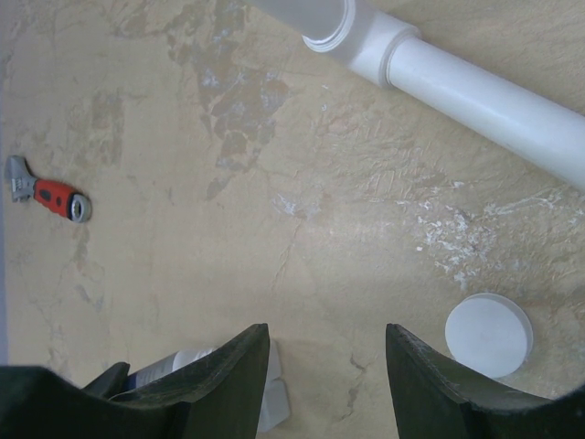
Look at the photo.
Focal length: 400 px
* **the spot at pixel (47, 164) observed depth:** 561 mm
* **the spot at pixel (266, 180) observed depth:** 292 mm
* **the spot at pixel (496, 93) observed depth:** 162 mm
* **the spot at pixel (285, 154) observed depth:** 280 mm
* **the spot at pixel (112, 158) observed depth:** 441 mm
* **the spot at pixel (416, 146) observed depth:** 215 mm
